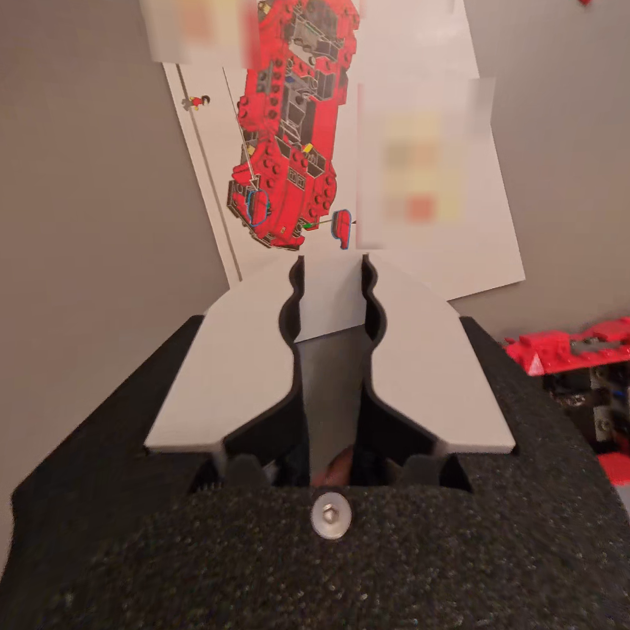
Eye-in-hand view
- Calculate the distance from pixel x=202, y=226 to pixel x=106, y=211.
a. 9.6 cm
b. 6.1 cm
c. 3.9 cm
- c
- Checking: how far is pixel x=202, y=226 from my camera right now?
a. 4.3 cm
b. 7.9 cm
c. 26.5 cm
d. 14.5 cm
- d
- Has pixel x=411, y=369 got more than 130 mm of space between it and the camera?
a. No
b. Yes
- a
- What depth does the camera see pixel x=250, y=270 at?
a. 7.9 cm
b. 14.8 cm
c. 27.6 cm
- b
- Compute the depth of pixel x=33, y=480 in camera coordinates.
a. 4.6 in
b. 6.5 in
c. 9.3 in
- b
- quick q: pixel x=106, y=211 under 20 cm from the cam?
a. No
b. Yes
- b
